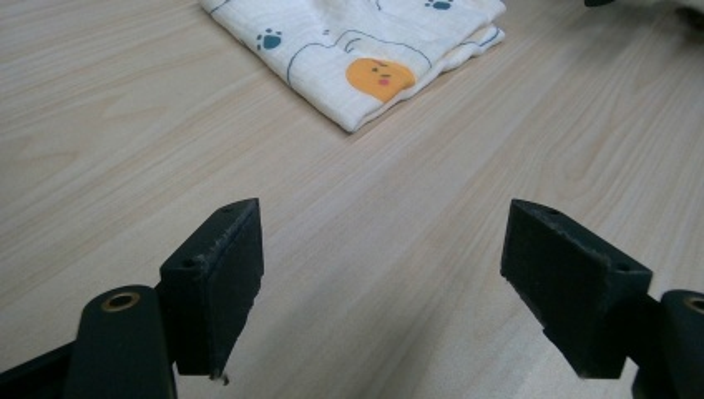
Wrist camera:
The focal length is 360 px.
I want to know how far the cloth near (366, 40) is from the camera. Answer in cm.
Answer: It's about 19.7 cm away.
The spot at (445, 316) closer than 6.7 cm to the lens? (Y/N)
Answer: N
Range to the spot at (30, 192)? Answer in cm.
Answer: It's 14.1 cm away.
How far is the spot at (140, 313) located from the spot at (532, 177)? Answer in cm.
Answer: The distance is about 16.6 cm.
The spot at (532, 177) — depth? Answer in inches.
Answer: The camera is 6.7 in from the spot at (532, 177).
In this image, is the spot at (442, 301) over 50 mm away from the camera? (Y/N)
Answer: Y
